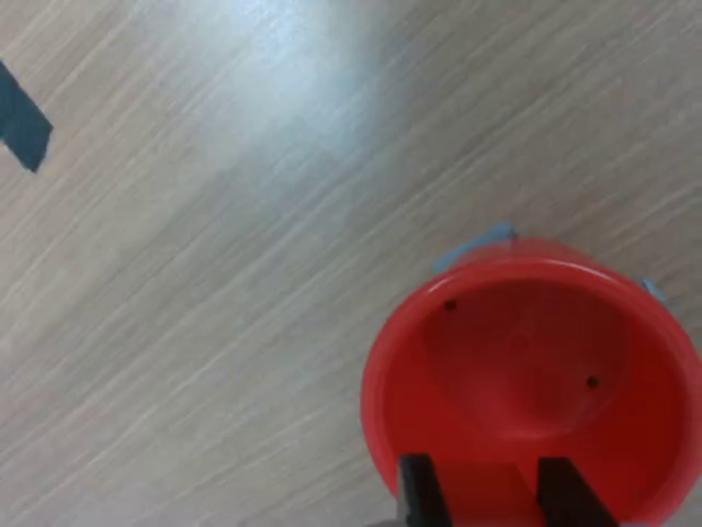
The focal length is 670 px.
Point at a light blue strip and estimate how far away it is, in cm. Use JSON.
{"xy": [502, 231], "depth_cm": 25.4}
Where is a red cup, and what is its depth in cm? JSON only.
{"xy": [530, 354], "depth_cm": 25.8}
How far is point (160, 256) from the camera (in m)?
0.288
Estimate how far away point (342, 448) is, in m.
0.290
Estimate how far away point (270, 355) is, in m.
0.287
